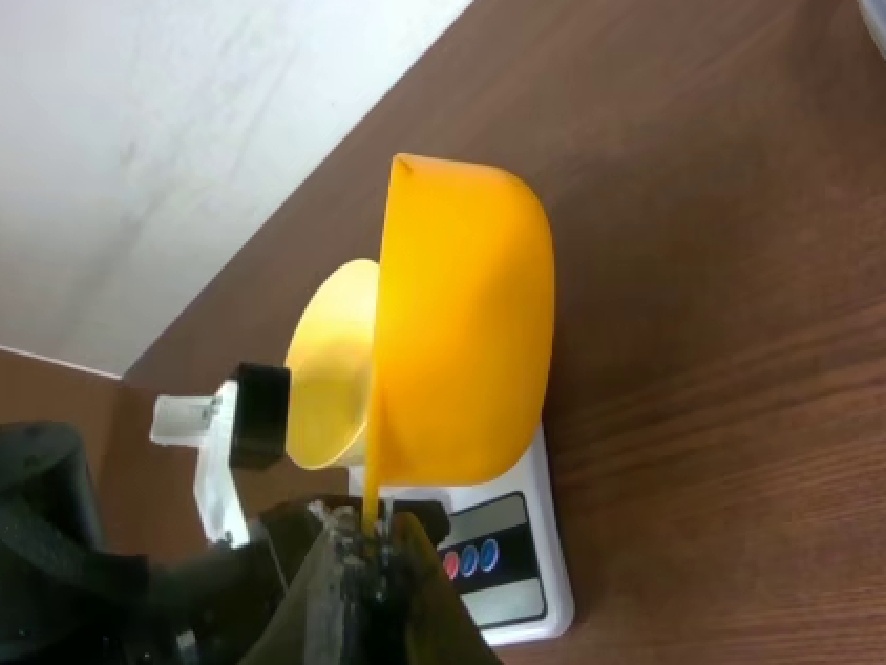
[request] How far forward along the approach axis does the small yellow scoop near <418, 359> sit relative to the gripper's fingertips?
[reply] Around 0.7 in
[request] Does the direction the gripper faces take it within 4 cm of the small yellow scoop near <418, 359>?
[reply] Yes
